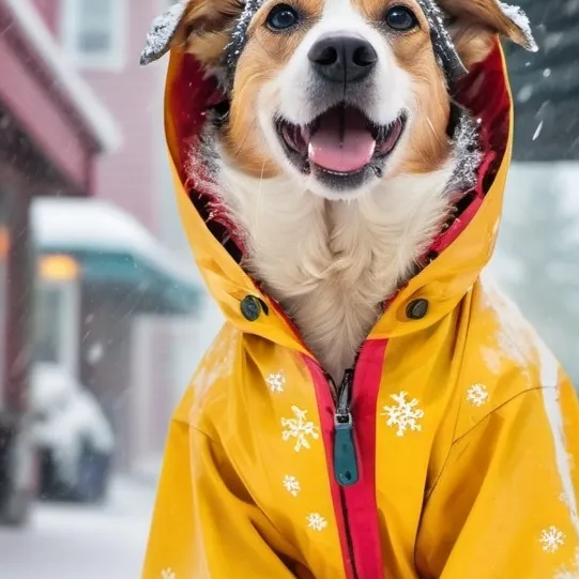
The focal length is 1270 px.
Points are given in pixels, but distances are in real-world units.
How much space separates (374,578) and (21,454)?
288 inches

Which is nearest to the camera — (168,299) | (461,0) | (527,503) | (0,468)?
(527,503)

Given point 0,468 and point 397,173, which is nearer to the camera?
point 397,173

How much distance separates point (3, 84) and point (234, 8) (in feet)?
15.7

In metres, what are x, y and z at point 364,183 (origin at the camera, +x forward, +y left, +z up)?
(2.32, -0.14, 0.19)

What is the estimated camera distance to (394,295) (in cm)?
232

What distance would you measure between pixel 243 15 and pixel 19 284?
25.9 feet

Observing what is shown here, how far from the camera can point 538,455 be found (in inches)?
82.5

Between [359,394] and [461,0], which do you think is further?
[461,0]

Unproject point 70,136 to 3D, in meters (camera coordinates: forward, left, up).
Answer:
(9.34, 1.59, 1.11)

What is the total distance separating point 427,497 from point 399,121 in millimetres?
704

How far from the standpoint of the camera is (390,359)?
7.09ft

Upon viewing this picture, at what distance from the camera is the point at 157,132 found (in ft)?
64.7

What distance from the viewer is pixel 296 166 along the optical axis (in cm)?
239

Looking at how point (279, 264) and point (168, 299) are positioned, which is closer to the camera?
point (279, 264)

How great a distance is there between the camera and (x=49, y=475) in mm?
12949

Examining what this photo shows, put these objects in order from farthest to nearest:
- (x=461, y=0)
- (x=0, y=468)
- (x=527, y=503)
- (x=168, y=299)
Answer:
(x=168, y=299) → (x=0, y=468) → (x=461, y=0) → (x=527, y=503)

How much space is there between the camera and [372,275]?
235cm

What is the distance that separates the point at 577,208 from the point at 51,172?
39.1 meters

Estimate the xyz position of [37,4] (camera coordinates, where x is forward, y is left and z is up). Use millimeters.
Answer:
(10444, 2025, 2295)

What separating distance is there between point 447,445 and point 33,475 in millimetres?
11004

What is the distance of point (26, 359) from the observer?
1022 cm

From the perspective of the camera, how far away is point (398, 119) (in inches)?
93.3
